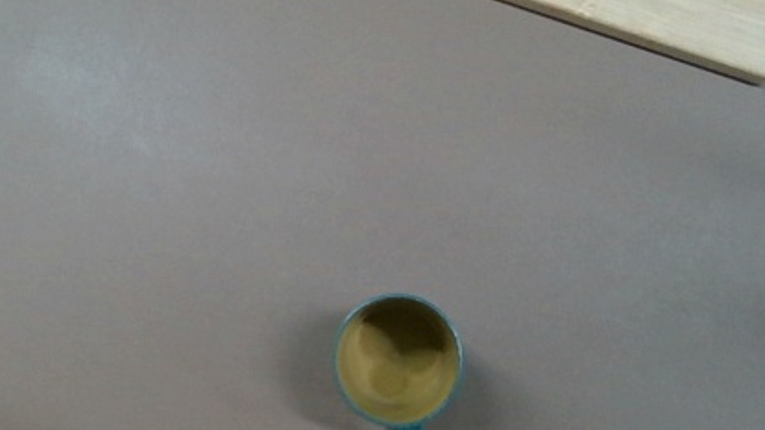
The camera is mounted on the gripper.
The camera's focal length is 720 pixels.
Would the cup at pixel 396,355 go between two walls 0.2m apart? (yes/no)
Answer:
yes
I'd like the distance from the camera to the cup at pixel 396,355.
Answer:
483mm
